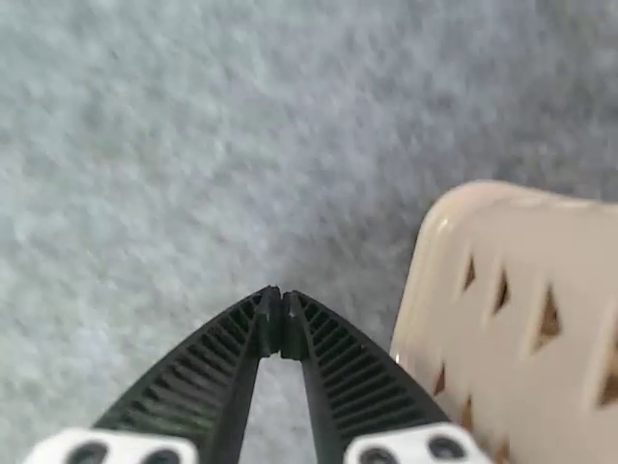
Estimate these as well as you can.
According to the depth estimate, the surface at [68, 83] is 12.4 cm from the camera.
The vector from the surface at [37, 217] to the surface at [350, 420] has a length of 10.7 cm.
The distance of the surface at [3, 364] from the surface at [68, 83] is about 8.6 cm.
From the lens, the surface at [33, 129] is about 12.5 cm away.
